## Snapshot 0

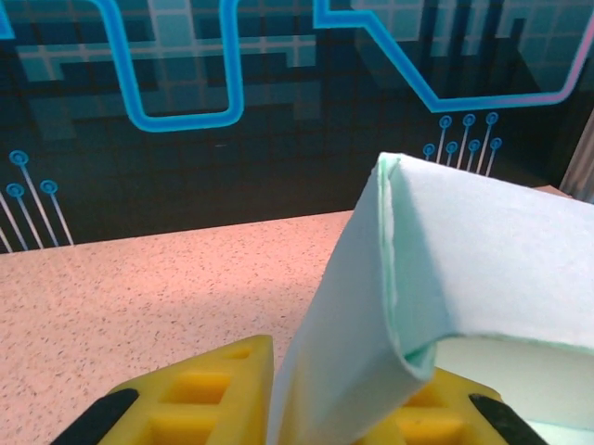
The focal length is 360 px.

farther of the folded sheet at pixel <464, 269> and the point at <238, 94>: The point at <238, 94>
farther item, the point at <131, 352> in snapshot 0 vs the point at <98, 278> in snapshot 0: The point at <98, 278> in snapshot 0
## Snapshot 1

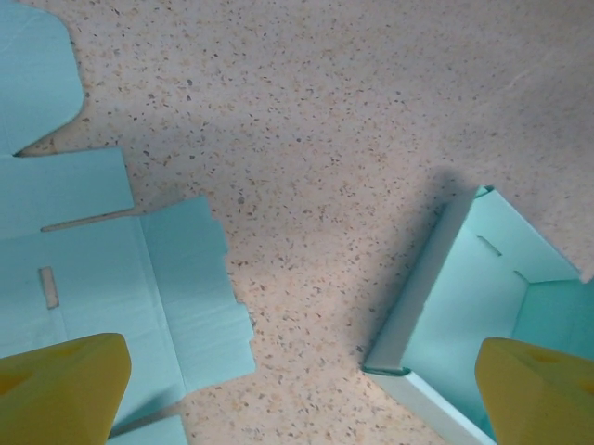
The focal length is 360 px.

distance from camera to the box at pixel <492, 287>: 28 cm
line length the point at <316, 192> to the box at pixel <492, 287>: 16 cm
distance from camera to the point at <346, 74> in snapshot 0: 44 cm
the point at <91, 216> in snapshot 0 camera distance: 46 cm
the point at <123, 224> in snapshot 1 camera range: 19 cm
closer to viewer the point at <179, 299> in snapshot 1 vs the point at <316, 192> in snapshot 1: The point at <179, 299> in snapshot 1
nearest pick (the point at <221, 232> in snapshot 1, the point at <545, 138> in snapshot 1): The point at <221, 232> in snapshot 1
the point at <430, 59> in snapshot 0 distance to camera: 45 cm
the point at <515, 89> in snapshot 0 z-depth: 50 cm
